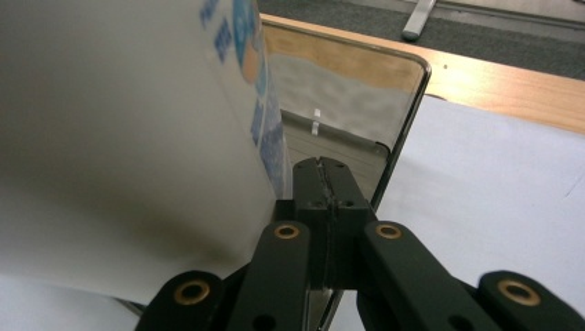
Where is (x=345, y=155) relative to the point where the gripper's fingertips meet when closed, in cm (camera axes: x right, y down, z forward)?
(2.9, -1.3, 9.7)

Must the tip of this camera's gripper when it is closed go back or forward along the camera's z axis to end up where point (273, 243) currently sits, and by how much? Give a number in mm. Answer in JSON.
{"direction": "back", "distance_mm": 45}

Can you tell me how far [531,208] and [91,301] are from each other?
0.267 meters

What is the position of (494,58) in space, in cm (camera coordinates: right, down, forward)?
(75.9, -39.9, 111.4)

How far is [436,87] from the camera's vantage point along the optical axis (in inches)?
10.27

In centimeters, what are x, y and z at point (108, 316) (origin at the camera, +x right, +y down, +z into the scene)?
(-10.4, 8.6, 16.8)

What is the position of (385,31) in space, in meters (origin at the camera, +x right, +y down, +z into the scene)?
(0.393, -0.562, 1.251)

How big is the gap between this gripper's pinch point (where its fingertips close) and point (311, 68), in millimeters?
100

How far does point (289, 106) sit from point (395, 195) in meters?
0.101

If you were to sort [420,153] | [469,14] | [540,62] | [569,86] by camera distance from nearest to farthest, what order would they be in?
[420,153] < [569,86] < [540,62] < [469,14]

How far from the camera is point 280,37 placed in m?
0.178

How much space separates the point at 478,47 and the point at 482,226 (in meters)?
1.246

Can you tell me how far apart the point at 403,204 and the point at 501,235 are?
0.056 m

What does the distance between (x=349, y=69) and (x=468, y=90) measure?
14.4 cm

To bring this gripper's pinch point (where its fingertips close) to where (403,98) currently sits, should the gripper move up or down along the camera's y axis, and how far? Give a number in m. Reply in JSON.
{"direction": "up", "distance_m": 0.044}

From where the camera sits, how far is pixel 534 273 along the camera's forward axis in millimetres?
162

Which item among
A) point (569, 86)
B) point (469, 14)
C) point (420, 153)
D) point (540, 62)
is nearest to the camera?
point (420, 153)

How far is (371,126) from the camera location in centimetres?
20.2

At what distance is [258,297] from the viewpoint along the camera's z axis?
0.172 ft

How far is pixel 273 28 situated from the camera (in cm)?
17.5

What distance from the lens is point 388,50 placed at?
0.155 metres

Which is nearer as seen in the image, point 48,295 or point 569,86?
point 48,295

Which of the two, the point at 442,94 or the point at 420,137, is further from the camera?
the point at 442,94

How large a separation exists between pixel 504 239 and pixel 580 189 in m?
0.062

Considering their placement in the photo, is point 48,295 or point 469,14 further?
point 469,14

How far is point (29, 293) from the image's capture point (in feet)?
0.589

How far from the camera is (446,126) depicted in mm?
216
